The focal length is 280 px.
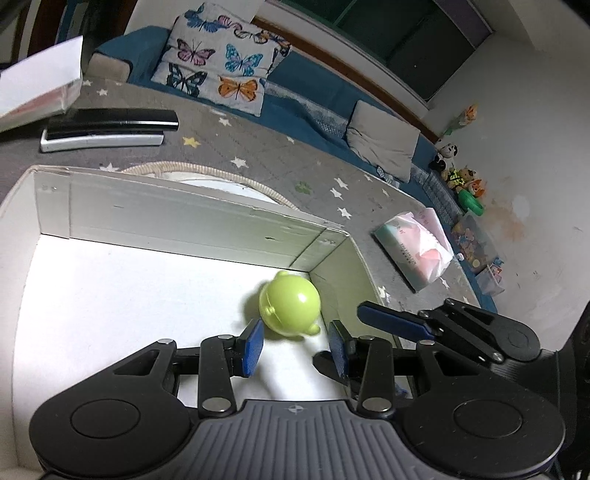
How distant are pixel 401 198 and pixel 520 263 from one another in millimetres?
1713

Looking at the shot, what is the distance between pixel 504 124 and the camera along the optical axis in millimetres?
1702

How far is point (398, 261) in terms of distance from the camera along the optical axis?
1.362ft

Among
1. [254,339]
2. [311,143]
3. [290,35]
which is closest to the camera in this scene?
[254,339]

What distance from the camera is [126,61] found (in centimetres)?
68.6

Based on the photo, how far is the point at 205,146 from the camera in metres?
0.342

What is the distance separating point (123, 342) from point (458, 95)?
3218 millimetres

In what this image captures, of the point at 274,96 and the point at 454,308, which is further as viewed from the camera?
the point at 274,96

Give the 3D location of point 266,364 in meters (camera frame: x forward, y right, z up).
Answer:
(0.210, -0.025, -0.084)

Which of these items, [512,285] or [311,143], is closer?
[311,143]

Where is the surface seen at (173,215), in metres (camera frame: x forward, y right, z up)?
(0.188, -0.093, 0.033)

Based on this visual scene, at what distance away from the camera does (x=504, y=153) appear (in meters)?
1.722

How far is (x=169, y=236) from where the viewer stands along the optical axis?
20.3cm

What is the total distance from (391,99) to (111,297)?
8.727 feet

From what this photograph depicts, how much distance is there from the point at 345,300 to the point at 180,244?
0.157m

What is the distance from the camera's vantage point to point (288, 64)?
1.407 metres

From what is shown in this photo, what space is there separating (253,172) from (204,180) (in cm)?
8.4

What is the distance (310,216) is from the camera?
0.247 metres

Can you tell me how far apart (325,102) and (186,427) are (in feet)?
6.510

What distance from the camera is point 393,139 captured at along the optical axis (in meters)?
1.792

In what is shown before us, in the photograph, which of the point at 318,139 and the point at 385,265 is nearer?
the point at 385,265

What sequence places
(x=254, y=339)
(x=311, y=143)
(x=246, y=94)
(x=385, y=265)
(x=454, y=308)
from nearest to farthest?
(x=254, y=339), (x=454, y=308), (x=385, y=265), (x=246, y=94), (x=311, y=143)

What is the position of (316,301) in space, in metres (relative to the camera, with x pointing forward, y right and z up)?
(0.213, 0.015, -0.033)
